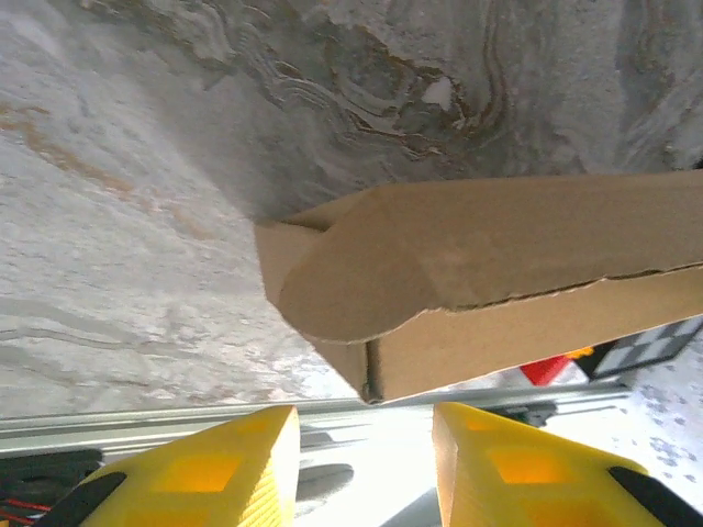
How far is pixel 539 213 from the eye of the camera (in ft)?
0.428

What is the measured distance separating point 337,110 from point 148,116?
0.323 ft

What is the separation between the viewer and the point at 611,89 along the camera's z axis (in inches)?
12.20

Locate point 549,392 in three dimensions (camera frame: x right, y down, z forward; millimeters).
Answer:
(287, 191, 637)

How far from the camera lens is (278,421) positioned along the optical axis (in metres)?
0.080

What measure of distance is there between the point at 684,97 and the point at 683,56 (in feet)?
0.131

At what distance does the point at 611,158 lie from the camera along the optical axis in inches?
14.08

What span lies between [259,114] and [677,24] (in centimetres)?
29.5

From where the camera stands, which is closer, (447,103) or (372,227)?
(372,227)

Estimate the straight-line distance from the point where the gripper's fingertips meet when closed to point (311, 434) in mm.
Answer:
388

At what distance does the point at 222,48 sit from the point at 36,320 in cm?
19.2

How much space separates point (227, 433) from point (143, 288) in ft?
0.725

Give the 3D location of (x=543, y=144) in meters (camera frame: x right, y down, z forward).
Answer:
(0.138, -0.089, 0.319)

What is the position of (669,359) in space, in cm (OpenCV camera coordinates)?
(44.7, 13.7, 61.0)

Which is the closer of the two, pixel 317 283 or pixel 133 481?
pixel 133 481

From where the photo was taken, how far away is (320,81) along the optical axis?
230mm

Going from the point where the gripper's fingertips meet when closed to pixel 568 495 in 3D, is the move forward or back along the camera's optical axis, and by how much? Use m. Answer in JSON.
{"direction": "back", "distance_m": 0.036}

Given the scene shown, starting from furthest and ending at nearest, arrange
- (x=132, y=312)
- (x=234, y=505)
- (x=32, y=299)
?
1. (x=132, y=312)
2. (x=32, y=299)
3. (x=234, y=505)

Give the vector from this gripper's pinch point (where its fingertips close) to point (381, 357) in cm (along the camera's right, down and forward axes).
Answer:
(0.6, -0.7, 3.6)

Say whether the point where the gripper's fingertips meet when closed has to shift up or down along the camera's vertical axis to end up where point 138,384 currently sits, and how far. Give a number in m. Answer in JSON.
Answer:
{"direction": "down", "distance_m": 0.054}

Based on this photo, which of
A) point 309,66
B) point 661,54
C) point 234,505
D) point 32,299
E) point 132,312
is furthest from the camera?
point 661,54

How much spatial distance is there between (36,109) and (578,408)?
2.676ft

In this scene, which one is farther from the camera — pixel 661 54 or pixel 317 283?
pixel 661 54

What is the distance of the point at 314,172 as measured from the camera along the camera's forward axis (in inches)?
10.35

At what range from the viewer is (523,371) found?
53.6 cm

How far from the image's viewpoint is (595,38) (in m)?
0.278

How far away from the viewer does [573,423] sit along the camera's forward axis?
0.769 metres
